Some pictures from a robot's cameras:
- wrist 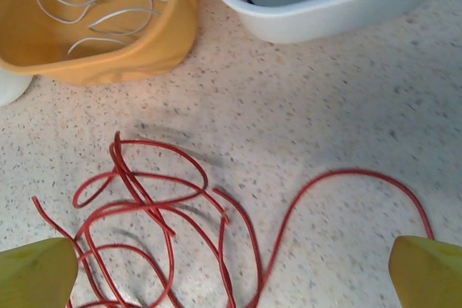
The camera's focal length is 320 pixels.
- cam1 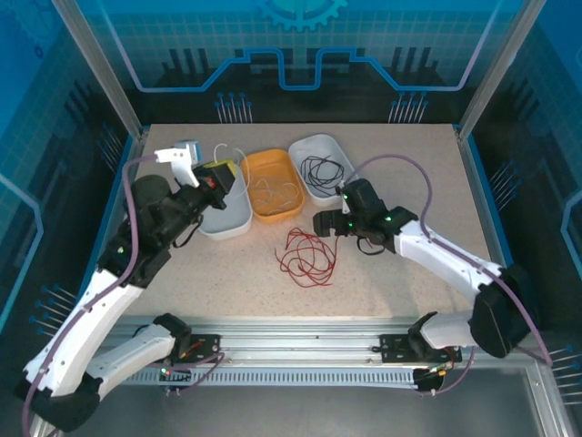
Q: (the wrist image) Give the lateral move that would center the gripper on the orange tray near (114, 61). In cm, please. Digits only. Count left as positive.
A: 7.7
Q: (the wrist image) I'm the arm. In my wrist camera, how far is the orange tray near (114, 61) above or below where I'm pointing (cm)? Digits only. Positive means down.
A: -2.5
